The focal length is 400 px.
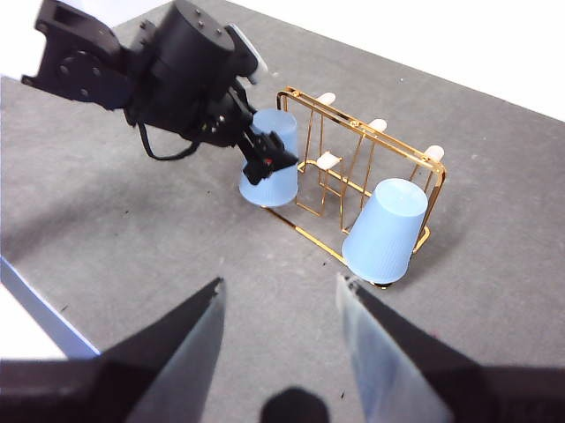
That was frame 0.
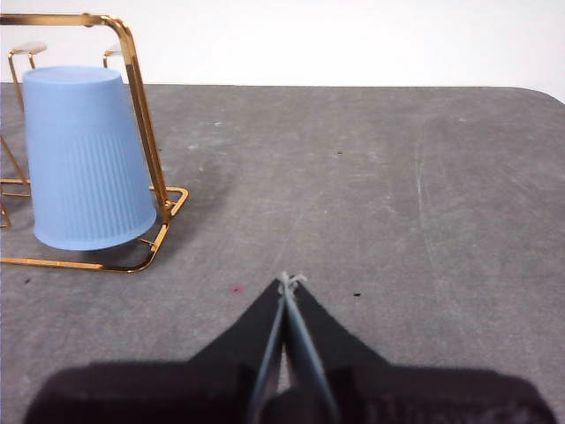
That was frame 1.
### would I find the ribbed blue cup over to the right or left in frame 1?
left

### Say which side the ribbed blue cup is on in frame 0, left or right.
right

